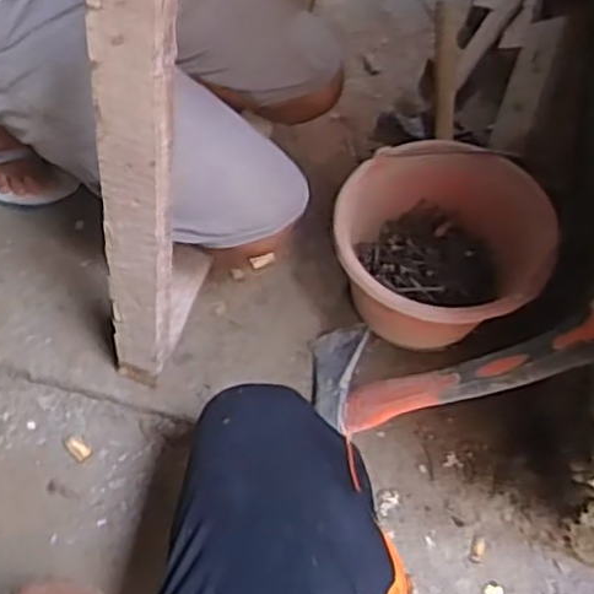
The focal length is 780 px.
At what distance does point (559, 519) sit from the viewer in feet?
2.833

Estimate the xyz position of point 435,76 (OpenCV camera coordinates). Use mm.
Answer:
(193, -315, 1176)

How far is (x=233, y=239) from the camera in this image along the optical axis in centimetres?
82.1

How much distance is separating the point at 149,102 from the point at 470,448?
1.912 feet

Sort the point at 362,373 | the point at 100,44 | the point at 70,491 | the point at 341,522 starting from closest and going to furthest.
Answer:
the point at 100,44
the point at 341,522
the point at 70,491
the point at 362,373

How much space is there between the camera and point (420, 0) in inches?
52.80

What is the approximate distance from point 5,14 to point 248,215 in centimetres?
31.3

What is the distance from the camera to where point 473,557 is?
89.4cm

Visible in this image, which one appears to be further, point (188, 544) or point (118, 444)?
point (118, 444)

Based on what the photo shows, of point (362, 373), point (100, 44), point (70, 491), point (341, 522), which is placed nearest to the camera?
point (100, 44)

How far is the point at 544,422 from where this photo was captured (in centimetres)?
89.4

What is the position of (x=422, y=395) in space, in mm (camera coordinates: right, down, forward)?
(125, 102, 816)

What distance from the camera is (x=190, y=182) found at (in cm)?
81.0

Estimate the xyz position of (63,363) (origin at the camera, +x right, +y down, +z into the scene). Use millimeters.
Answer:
(-285, 82, 922)

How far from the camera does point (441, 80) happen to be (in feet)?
3.796

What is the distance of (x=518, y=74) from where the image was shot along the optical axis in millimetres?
1172

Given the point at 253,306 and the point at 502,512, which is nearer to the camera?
the point at 502,512

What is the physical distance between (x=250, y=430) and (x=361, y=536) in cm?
12.8

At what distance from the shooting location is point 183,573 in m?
0.623

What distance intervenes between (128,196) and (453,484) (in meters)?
0.514

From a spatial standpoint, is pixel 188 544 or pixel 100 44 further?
pixel 188 544

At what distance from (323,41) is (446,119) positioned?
0.236 metres

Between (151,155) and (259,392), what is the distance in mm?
248
